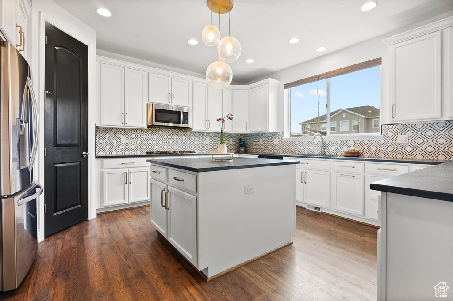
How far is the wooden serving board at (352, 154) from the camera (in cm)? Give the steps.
Opposite edges: (343, 154), (359, 154)
Physical span ≈ 24.5 cm
Span in the image = 359 - 343 = 16 px
Focal length ≈ 220 px
Distance from the camera = focal length × physical span / span in the image = 220 × 24.5 / 16 = 336.9 cm
